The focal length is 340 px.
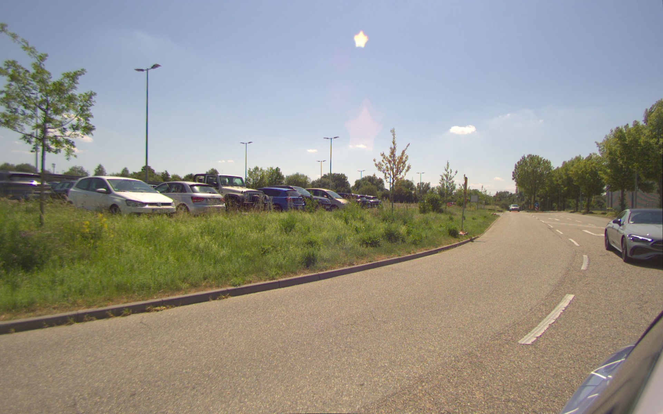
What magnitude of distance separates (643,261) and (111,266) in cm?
1243

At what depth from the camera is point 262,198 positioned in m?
14.4

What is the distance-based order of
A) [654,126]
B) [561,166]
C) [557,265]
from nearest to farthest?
[557,265] < [654,126] < [561,166]

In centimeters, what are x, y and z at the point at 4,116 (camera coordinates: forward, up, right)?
(602, 146, -567)

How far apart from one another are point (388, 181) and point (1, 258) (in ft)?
49.1

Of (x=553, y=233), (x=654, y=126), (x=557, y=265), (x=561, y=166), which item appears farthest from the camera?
(x=561, y=166)

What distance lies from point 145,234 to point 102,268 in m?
2.01

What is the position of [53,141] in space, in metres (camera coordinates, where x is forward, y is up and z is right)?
(6.46, 1.11, -5.16)

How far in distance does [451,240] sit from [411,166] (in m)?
6.21

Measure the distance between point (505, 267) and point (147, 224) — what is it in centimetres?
875

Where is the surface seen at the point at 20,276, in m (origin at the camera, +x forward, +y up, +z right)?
(5.14, -1.06, -4.59)

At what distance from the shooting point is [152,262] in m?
6.09

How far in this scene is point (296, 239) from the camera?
9.03m

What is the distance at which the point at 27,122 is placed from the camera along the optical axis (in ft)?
21.7

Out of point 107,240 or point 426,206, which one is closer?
point 107,240

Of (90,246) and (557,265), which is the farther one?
(557,265)

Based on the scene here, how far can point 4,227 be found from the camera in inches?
247

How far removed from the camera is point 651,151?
2476 cm

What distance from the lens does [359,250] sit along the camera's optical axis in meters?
8.82

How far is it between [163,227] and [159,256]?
157cm

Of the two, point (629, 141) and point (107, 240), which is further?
point (629, 141)

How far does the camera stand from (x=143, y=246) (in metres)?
6.74

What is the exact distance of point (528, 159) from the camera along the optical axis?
218 ft
